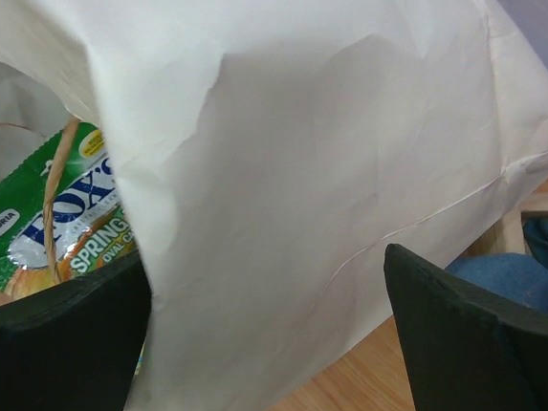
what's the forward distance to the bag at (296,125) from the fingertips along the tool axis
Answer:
~36 millimetres.
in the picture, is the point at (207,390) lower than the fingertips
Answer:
Yes.
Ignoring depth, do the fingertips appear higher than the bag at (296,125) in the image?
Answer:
No.
